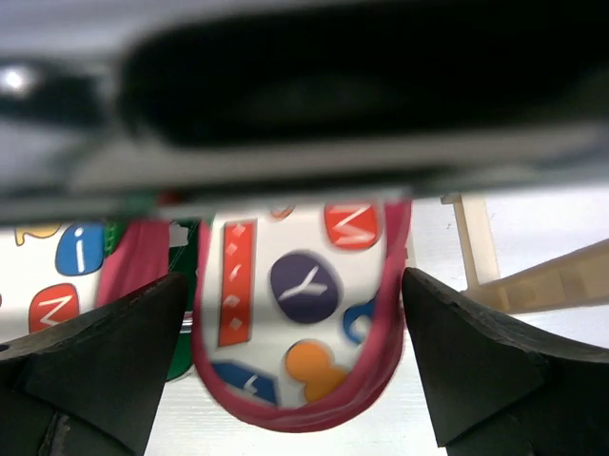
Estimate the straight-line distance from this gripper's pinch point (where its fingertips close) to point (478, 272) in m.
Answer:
0.08

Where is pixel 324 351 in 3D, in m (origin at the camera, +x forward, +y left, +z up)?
(0.123, -0.006, -0.039)

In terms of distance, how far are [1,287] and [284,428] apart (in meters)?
0.12

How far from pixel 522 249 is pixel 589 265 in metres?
0.29

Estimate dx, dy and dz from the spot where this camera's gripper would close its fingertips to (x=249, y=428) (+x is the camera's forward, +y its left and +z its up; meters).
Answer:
(0.181, 0.045, -0.156)

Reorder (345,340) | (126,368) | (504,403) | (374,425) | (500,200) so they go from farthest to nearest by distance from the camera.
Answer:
1. (500,200)
2. (374,425)
3. (345,340)
4. (126,368)
5. (504,403)

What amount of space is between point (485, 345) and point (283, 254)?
7.2cm

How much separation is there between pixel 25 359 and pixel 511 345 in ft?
0.30

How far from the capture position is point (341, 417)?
0.418ft

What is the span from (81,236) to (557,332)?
1.219 feet

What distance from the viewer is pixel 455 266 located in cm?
35.3

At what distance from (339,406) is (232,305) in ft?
0.16

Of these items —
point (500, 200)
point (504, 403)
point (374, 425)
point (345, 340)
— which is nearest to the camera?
point (504, 403)

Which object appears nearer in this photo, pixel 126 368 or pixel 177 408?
pixel 126 368

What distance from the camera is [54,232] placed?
0.14m

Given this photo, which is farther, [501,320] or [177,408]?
[177,408]

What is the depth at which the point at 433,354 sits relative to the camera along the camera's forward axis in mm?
114

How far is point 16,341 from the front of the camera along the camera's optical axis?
8.0cm

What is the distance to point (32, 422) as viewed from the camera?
6.7 centimetres

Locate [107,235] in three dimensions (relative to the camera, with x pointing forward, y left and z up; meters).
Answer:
(0.140, 0.075, -0.002)

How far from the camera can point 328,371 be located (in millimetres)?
121

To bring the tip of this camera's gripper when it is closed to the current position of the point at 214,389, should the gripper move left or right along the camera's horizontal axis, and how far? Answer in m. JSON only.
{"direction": "left", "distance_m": 0.025}

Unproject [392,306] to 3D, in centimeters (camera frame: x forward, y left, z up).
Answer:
(13.1, -3.0, -2.6)

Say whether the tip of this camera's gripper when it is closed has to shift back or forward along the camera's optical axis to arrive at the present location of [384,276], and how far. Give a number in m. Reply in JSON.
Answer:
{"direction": "back", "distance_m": 0.018}

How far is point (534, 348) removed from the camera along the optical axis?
0.07m

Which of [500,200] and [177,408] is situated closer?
[177,408]

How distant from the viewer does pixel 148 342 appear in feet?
0.37
